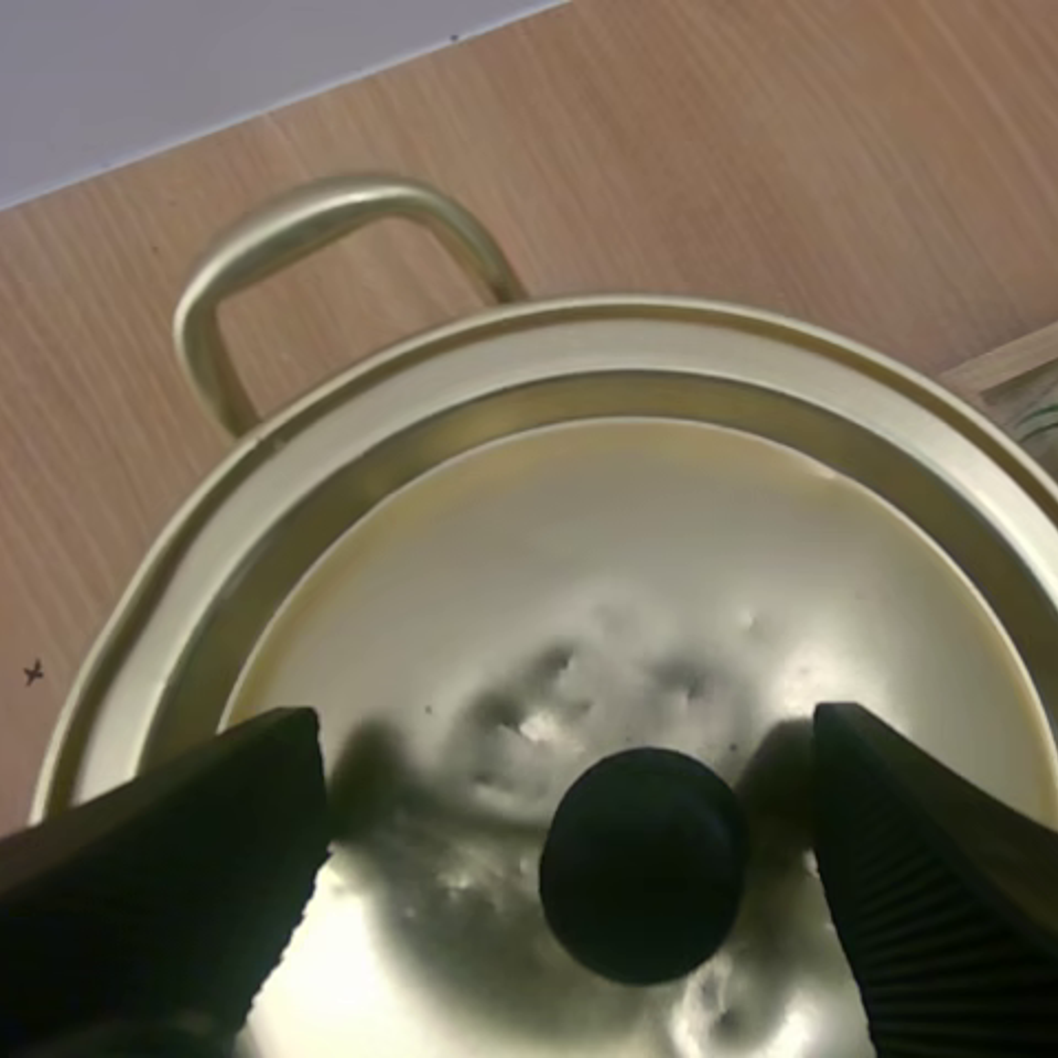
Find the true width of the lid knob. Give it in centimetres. about 2.6 cm
